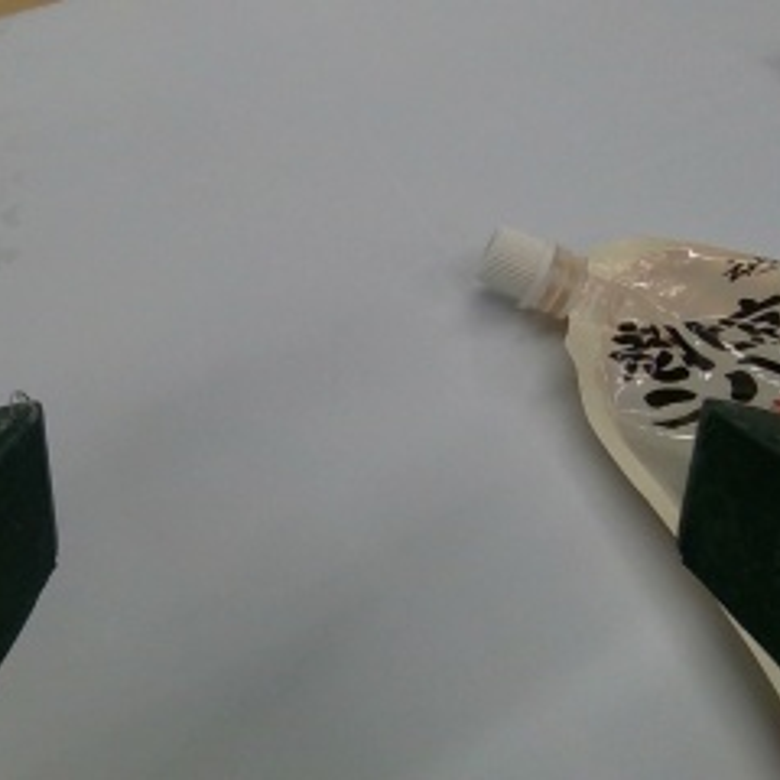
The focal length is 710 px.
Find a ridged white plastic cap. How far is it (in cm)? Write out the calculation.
Position in the image: (521, 255)
Edges: (507, 295), (526, 236)
Size in pixels = √((526 - 507)² + (295 - 236)²) = 62 px
Actual size ≈ 1.7 cm
Depth = focal length × actual size / size in pixels = 710 × 1.7 / 62 = 19.5 cm
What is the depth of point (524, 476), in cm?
17.4
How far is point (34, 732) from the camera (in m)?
0.143
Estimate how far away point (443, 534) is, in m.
0.165
